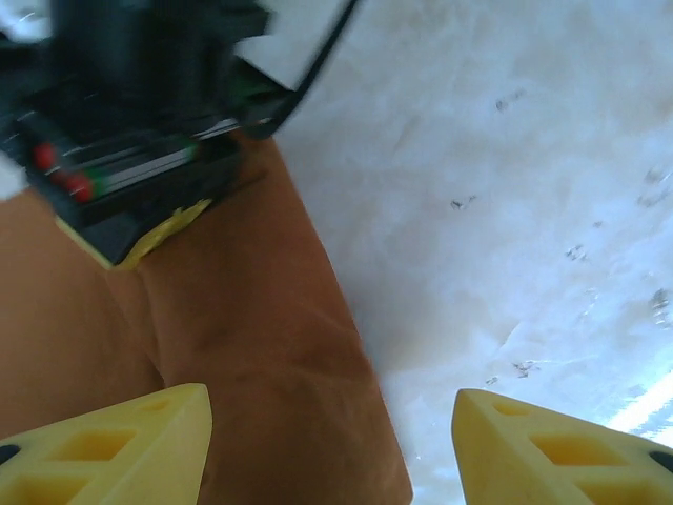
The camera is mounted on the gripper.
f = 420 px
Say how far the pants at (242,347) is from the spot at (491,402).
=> 10.4 centimeters
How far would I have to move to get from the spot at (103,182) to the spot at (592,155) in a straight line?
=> 19.7 centimeters
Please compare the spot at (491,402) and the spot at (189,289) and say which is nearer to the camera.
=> The spot at (491,402)
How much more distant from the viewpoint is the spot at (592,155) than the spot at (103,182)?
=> 7.2 centimeters
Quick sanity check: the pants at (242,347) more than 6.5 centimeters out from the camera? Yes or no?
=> Yes
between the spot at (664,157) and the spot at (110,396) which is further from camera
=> The spot at (110,396)
